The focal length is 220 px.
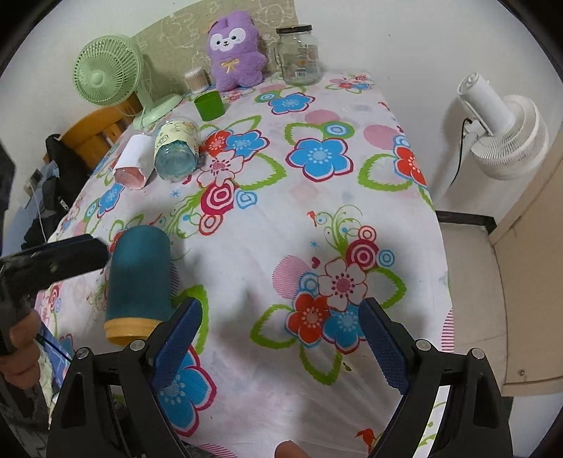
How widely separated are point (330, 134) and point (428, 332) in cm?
26.2

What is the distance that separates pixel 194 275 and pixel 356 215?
167 mm

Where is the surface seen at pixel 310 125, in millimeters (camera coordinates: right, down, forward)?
(45, -169, 285)

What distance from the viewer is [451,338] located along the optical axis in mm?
125

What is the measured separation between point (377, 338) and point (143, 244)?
19.4 centimetres

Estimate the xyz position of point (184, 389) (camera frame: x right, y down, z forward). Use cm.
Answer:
(-8.3, 12.8, 14.3)

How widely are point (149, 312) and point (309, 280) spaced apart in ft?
0.433

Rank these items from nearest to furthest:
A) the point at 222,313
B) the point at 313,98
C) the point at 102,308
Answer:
the point at 222,313
the point at 102,308
the point at 313,98

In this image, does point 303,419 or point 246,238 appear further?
point 246,238

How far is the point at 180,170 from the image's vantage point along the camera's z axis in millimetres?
263

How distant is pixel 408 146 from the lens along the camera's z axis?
0.237m

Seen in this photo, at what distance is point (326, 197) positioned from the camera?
0.214 meters

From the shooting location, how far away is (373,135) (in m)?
0.256

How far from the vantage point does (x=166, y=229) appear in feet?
0.769

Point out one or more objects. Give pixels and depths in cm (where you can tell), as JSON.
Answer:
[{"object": "glass jar", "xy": [298, 55]}, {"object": "green fan", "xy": [106, 76]}, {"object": "white fan", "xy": [500, 123]}, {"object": "small green cup", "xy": [209, 105], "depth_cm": 33.0}, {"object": "purple plush", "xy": [234, 49]}]

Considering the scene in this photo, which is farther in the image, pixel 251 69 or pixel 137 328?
pixel 251 69

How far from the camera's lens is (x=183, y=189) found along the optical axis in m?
0.264

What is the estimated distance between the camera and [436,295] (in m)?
0.145
